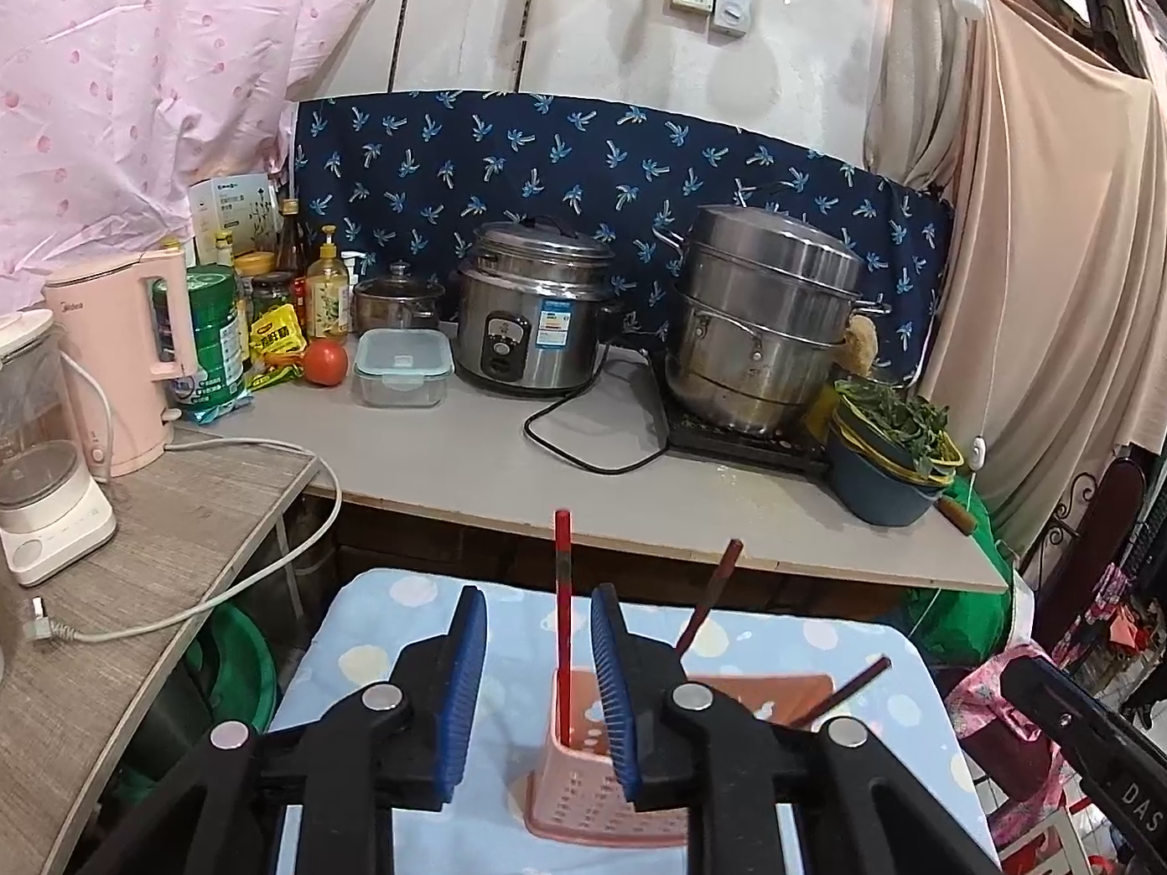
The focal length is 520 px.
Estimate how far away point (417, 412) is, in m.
0.745
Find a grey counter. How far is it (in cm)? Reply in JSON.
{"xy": [503, 474], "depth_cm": 64.4}
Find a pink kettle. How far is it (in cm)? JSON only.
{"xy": [117, 357], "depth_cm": 41.9}
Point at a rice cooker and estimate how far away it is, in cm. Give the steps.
Location: (532, 323)
Edges: (523, 395), (541, 227)
Span in pixels = √((541 - 523)² + (395 - 227)²) = 169 px
Real span ≈ 26.7 cm
Distance = focal length × real span / span in pixels = 520 × 26.7 / 169 = 82.2 cm
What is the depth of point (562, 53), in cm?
83.6
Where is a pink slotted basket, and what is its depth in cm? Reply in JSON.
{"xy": [587, 810], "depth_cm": 27.4}
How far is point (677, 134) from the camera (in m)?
0.816
